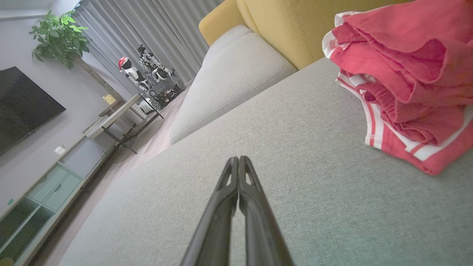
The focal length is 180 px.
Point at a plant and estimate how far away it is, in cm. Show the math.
Position in the image: (59, 37)
Edges: (37, 59), (76, 24)
Span in pixels = √((76 - 37)² + (59 - 24)²) = 52 px
Physical span ≈ 76.2 cm
Depth = focal length × physical span / span in pixels = 180 × 76.2 / 52 = 263.8 cm
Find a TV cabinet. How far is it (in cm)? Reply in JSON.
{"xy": [48, 188], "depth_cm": 174.9}
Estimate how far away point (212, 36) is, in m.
2.605
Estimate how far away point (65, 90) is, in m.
2.569
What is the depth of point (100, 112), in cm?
292.0
